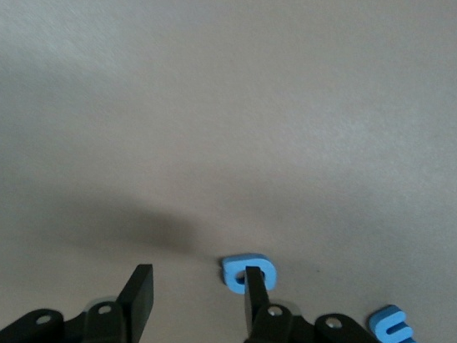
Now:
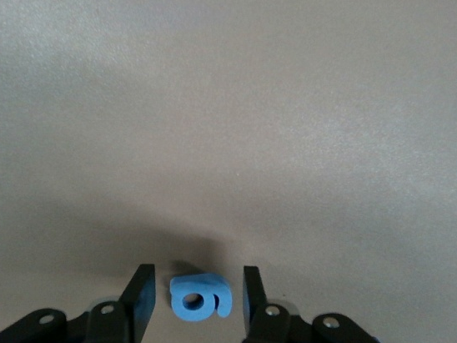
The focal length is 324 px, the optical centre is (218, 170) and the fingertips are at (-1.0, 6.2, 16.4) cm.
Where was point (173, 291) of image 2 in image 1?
[227, 269]
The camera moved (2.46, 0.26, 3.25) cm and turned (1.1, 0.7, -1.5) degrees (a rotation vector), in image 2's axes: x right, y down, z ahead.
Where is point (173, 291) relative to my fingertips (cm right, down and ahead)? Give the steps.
In image 1: (227, 269)
Lens distortion: small
With the camera's turn undone = (227, 269) rotated by (-1.1, -0.7, 1.5) degrees = (220, 276)
Shift in x = 220 − 173 = 47 px
Pixels from centre = 220 − 218 = 2 px
Depth = (focal length × move right − pixels from centre × move ahead) ÷ shift = (324 × 2.46 − 2 × 3.25) ÷ 47 = (797.04 − 6.5) ÷ 47 = 790.54 ÷ 47 = 16.8 cm
Right of the camera = (x − centre x) × depth ÷ focal length = (173 − 218) × 16.8 ÷ 324 = -2.3 cm
Down from the camera = (y − centre y) × depth ÷ focal length = (291 − 170) × 16.8 ÷ 324 = 6.3 cm
Offset = (right, down, depth) − fingertips = (-2.3, 6.3, 16.8) − (-1.0, 6.2, 16.4) = (-1.3, 0.1, 0.4) cm
Between the fingers? yes
